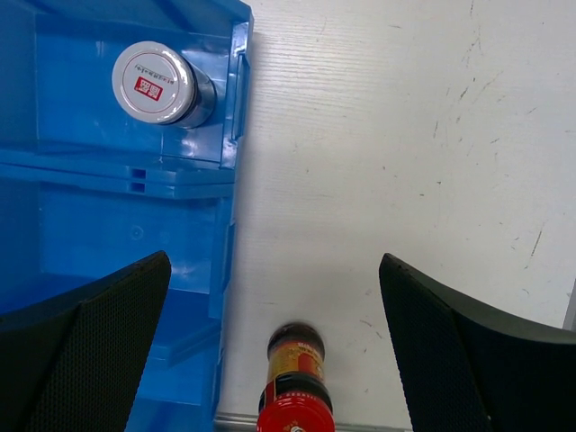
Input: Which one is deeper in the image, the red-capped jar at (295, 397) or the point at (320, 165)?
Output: point at (320, 165)
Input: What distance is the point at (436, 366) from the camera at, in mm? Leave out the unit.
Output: 93
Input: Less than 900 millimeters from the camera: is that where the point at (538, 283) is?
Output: Yep.
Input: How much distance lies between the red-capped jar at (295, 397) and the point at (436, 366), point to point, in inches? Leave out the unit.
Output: 8.9
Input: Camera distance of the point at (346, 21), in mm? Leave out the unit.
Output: 347
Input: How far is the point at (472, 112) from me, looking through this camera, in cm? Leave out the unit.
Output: 36.3
